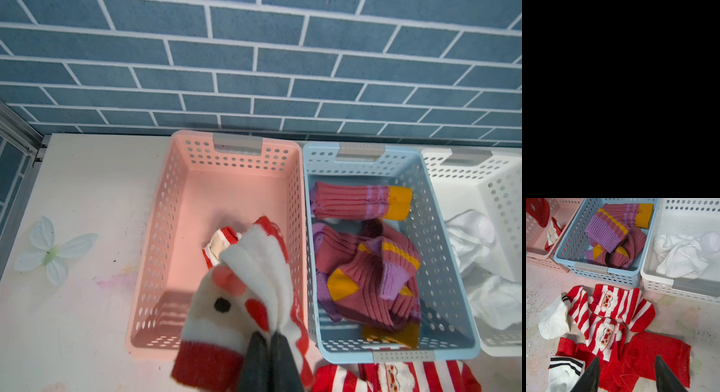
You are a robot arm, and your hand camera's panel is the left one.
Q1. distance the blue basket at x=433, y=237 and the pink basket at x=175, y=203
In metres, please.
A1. Close to 0.416 metres.

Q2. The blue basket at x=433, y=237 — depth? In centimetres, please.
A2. That's 33.4 centimetres.

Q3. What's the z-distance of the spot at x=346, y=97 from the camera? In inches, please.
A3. Estimated at 15.8 inches.

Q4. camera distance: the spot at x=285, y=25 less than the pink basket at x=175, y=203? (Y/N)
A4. Y

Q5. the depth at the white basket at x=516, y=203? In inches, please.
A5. Somewhere near 15.0 inches.

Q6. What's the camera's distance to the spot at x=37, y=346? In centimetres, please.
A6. Its depth is about 29.8 centimetres.

